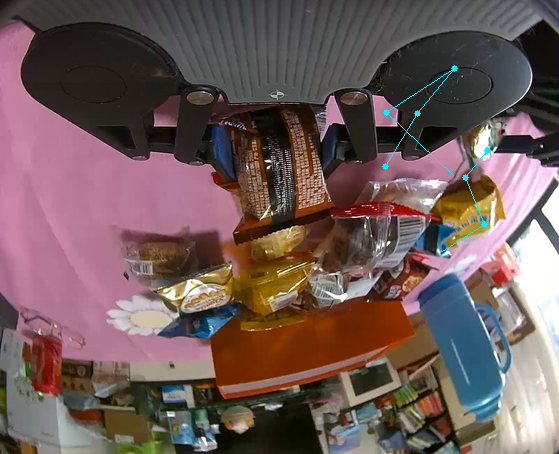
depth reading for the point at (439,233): 0.232 m
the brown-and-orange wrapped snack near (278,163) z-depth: 0.107 m
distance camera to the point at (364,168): 0.200 m
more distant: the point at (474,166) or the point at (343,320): the point at (343,320)
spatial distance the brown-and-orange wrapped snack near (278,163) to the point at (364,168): 0.120 m
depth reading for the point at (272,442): 1.379 m
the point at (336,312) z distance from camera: 0.335 m
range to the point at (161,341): 0.385 m
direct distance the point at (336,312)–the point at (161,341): 0.287 m
